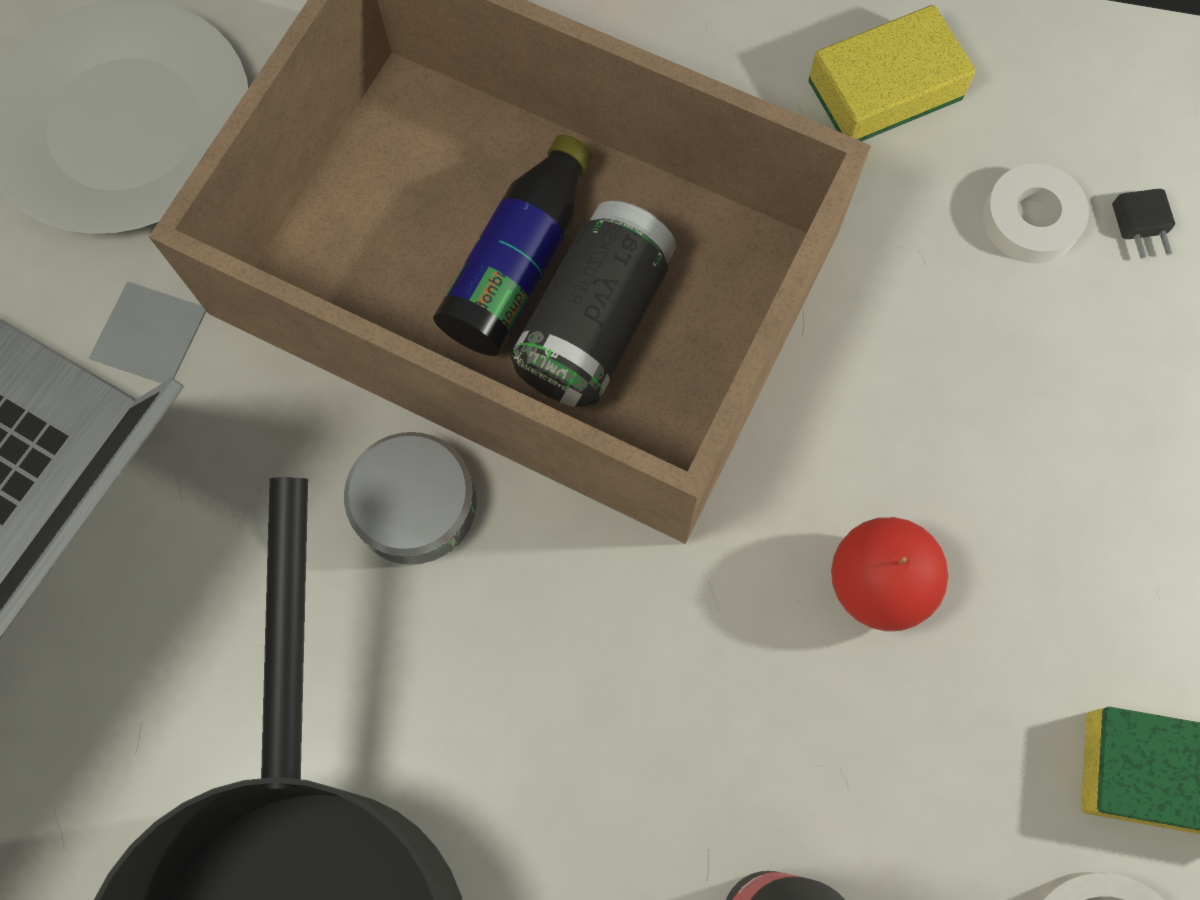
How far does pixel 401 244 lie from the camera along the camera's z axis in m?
0.90

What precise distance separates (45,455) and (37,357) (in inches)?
2.92

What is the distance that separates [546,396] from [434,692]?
0.709ft

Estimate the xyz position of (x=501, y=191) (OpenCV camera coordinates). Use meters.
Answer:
(-0.073, -0.191, 0.910)

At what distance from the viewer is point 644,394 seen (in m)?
0.86

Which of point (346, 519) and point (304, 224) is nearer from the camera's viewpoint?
point (346, 519)

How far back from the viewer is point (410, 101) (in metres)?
0.93

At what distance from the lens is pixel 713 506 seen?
2.756 feet

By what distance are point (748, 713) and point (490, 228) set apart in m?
0.37

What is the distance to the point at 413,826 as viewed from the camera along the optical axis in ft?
2.48

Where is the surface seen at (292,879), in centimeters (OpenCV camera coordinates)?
(-19.2, 26.8, 76.7)

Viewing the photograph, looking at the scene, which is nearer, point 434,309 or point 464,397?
point 464,397

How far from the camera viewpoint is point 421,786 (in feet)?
2.58

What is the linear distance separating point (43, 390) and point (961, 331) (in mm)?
646

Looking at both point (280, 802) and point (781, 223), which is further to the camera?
point (781, 223)

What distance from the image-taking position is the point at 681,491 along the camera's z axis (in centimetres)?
72.2

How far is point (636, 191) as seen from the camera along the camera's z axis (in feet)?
2.98
